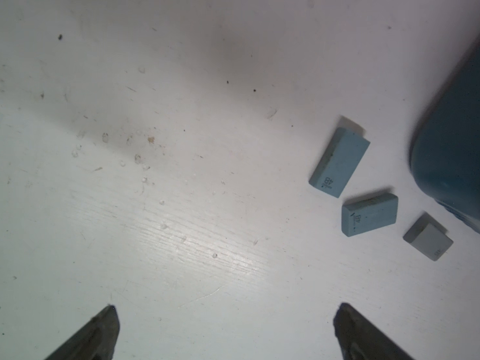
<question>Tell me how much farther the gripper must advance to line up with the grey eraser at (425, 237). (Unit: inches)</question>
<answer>3.9 inches</answer>
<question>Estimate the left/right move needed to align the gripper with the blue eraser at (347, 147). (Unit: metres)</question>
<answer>Right: 0.085 metres</answer>
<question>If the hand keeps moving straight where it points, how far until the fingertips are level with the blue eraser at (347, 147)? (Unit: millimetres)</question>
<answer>91 millimetres</answer>
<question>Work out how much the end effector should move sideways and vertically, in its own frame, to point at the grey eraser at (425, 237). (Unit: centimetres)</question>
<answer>Right: 18.1 centimetres and down: 3.8 centimetres</answer>
